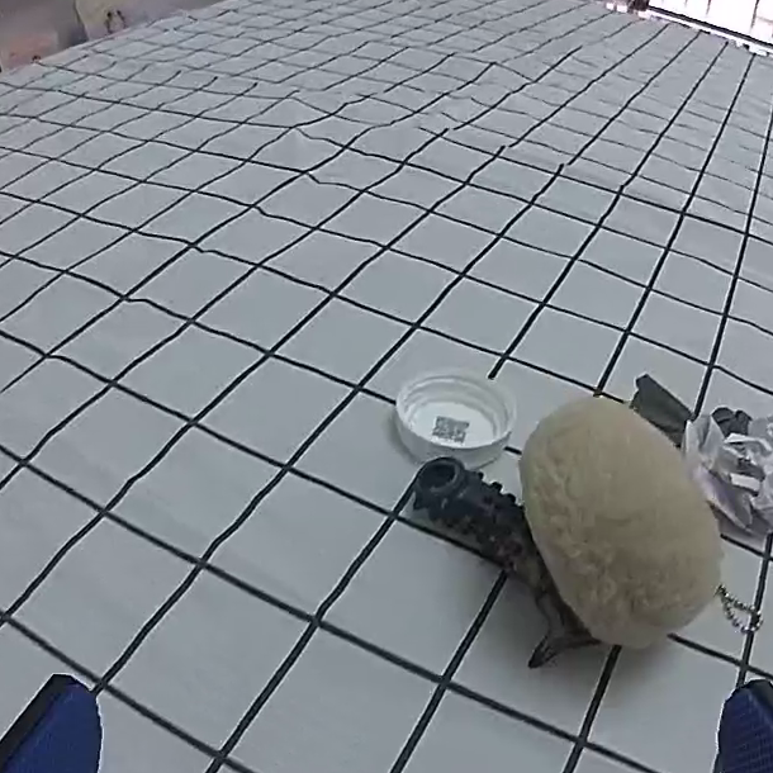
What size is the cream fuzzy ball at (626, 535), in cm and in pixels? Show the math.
Physical span ≈ 6.2 cm
Endpoints: (556, 410), (678, 628)
Span in pixels = √((678 − 556)² + (628 − 410)²) = 250 px
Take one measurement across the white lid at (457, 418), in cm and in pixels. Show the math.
Physical span ≈ 4.2 cm
Endpoints: (397, 418), (515, 418)
Span in pixels = 515 − 397 = 118 px
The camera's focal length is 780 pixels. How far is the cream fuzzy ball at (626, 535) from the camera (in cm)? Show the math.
Distance from the camera = focal length × physical span ÷ span in pixels = 780 × 6.2 ÷ 250 = 19.3 cm
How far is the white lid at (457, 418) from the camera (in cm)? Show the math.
Distance from the camera = focal length × physical span ÷ span in pixels = 780 × 4.2 ÷ 118 = 27.8 cm
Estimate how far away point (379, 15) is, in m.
0.707
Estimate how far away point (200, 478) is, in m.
0.246
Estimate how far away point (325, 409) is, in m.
0.274
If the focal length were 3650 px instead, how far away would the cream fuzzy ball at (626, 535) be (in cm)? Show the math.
Distance from the camera = focal length × physical span ÷ span in pixels = 3650 × 6.2 ÷ 250 = 90.5 cm
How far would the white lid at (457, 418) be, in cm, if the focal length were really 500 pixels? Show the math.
Distance from the camera = focal length × physical span ÷ span in pixels = 500 × 4.2 ÷ 118 = 17.8 cm
